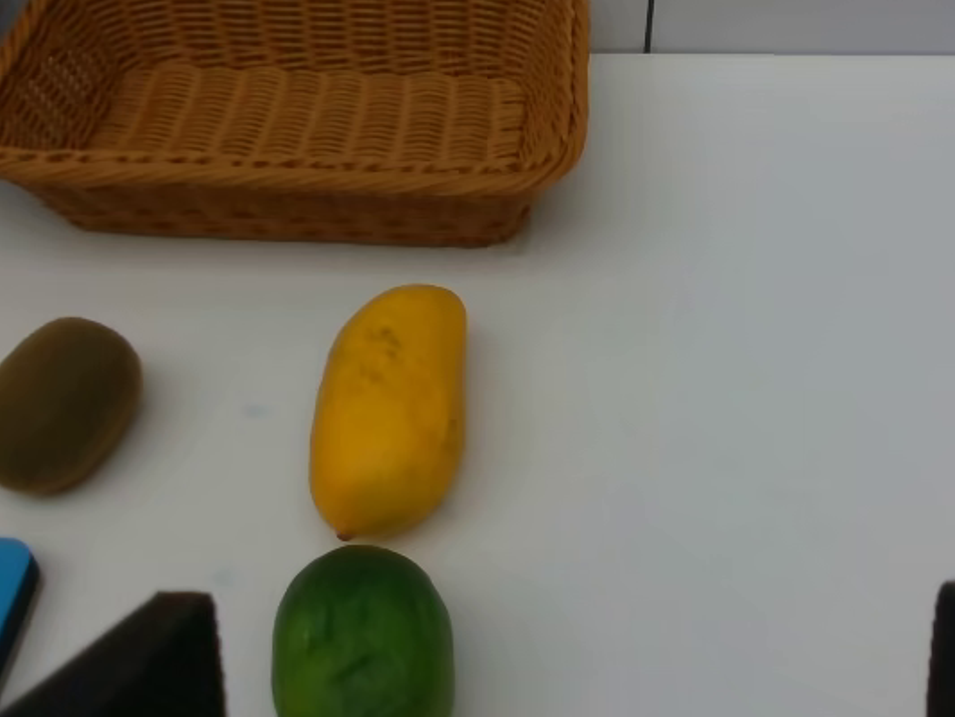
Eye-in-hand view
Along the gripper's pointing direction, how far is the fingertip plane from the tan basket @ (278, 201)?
About 38.1 centimeters, forward only.
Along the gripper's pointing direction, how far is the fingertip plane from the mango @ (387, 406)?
About 27.1 centimeters, forward only.
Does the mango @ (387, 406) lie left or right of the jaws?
Left for the mango @ (387, 406).
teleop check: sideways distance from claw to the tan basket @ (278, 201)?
Approximately 12.1 centimeters left.
